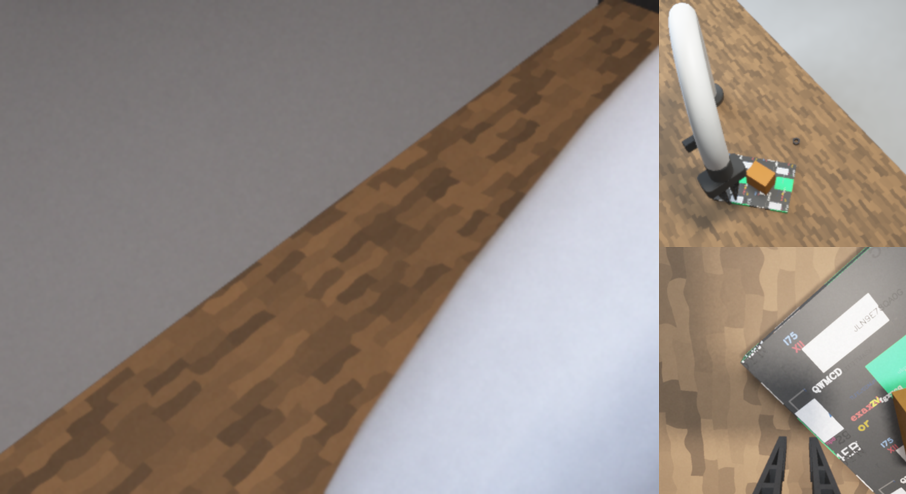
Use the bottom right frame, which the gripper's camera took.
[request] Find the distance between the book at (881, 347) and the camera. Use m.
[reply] About 0.156 meters from the camera.
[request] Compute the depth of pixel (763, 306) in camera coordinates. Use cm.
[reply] 16.1 centimeters, roughly.
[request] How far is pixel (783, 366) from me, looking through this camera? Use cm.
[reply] 16.2 centimeters.
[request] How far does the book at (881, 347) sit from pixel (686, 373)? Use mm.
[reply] ~123 millimeters
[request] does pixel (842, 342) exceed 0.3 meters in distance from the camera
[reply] no
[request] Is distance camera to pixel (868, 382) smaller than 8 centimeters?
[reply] no
